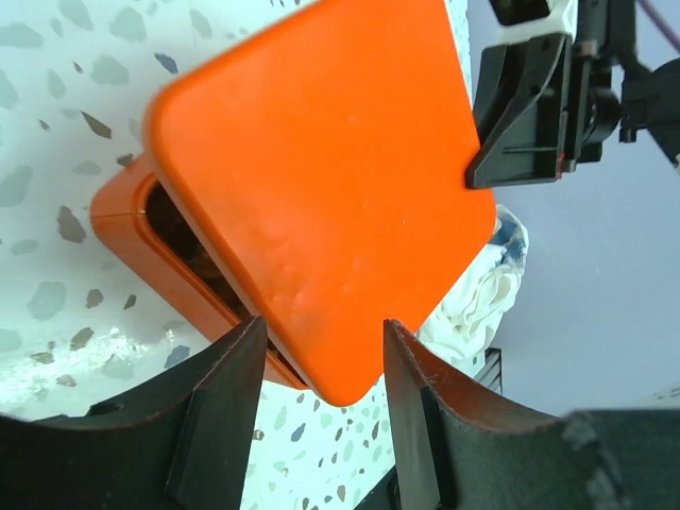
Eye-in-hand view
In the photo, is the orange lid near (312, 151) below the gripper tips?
No.
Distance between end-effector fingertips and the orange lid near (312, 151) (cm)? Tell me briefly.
Roughly 7.7cm.
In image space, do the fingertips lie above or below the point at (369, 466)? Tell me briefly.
In the picture, the fingertips are above the point at (369, 466).
